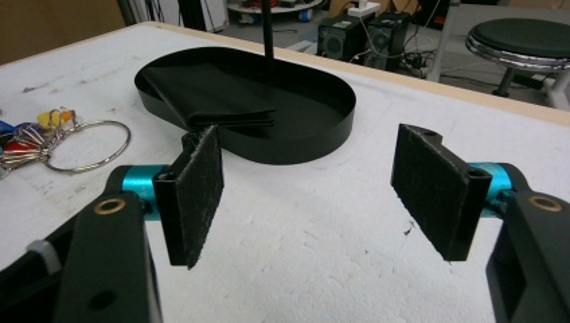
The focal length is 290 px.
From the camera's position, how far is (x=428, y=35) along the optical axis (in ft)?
7.505

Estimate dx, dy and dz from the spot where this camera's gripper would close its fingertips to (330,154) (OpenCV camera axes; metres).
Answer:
(0.035, -0.013, 0.175)

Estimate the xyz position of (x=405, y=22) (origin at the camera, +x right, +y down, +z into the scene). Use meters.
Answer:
(0.681, -0.784, 1.641)

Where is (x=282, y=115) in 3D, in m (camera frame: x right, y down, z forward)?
(-0.002, -0.054, 0.344)

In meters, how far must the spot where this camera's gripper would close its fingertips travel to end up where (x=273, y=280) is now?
0.109

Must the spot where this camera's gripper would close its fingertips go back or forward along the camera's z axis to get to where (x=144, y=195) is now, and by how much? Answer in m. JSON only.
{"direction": "back", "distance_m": 0.033}

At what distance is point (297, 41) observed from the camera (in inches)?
91.46

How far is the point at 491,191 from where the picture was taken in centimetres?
7.9

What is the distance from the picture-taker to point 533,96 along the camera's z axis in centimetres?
156.8

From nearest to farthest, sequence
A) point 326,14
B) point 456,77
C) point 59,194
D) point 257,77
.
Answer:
point 59,194, point 257,77, point 456,77, point 326,14

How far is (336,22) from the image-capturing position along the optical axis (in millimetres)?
1553

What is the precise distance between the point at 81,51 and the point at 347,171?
56.1 centimetres

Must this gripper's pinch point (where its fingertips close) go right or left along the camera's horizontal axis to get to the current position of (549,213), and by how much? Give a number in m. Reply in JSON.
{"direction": "right", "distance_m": 0.050}

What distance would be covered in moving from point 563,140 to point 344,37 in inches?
52.93

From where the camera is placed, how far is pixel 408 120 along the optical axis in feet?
1.070

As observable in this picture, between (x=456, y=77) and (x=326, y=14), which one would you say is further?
(x=326, y=14)

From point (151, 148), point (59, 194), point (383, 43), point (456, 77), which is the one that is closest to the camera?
point (59, 194)

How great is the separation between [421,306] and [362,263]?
0.138 ft

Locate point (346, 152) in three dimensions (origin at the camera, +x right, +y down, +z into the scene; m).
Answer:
(0.060, -0.008, 0.289)

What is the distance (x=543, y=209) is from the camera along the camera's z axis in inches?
2.60

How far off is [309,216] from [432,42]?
2.416 metres

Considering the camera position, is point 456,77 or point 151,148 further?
point 456,77

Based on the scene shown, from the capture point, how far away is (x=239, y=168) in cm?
27.7

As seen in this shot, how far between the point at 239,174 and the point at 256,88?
170 mm

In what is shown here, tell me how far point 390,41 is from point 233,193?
158.5cm

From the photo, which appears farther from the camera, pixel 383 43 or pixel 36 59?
pixel 383 43

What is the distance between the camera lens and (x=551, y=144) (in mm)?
287
